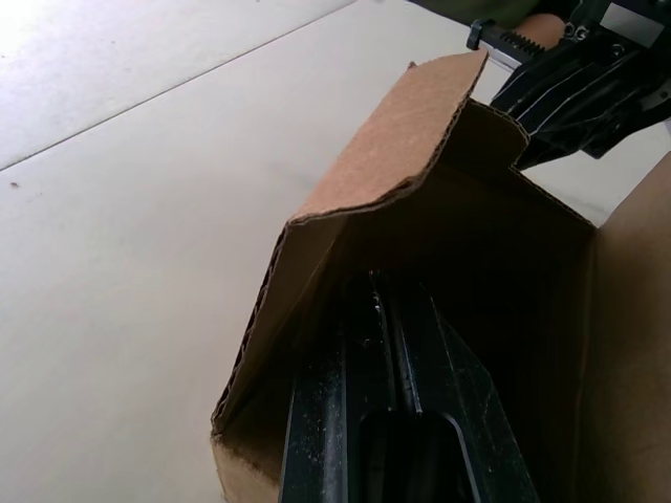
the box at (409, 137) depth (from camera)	65 mm
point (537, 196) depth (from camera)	128 mm
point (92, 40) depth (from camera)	277 mm
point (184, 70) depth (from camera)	277 mm
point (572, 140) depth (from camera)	135 mm
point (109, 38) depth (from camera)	284 mm
